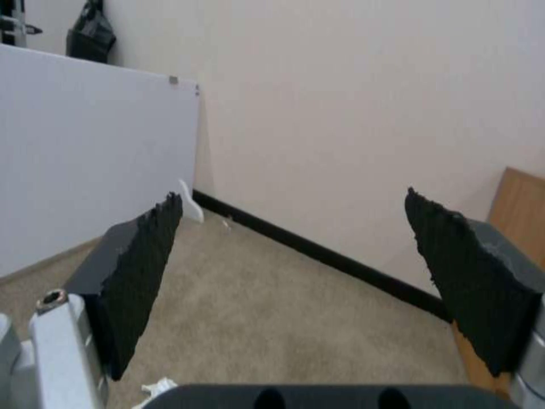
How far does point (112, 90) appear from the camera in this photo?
2.651ft

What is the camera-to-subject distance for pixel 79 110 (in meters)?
0.730

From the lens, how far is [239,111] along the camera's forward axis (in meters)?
1.136

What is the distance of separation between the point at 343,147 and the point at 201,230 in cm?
59.5

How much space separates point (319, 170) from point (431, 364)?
0.585 metres

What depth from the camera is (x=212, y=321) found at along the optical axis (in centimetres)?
72.4

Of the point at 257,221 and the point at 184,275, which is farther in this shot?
the point at 257,221

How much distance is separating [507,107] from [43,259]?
1.353 meters

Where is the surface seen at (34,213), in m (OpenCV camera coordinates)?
(-0.594, 0.015, 0.682)

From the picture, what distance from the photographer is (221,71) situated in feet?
3.726

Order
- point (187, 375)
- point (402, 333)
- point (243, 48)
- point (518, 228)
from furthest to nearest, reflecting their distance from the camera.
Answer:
1. point (243, 48)
2. point (402, 333)
3. point (518, 228)
4. point (187, 375)

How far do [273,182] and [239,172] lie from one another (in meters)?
0.159

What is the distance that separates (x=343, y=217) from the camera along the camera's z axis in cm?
105.2

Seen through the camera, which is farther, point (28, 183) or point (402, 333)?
point (402, 333)

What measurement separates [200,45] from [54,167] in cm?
67.3

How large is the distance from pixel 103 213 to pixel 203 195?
0.459 metres

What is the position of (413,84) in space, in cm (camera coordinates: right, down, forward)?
(45.3, -29.3, 89.4)

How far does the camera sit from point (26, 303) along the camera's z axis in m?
0.632

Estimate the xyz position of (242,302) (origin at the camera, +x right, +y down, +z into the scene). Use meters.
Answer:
(-0.092, 0.214, 0.812)

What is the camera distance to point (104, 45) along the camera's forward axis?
1.313 metres

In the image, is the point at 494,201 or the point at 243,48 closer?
the point at 494,201

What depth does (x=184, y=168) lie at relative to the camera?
119.4cm

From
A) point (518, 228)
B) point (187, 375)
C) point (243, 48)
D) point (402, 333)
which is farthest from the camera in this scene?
point (243, 48)
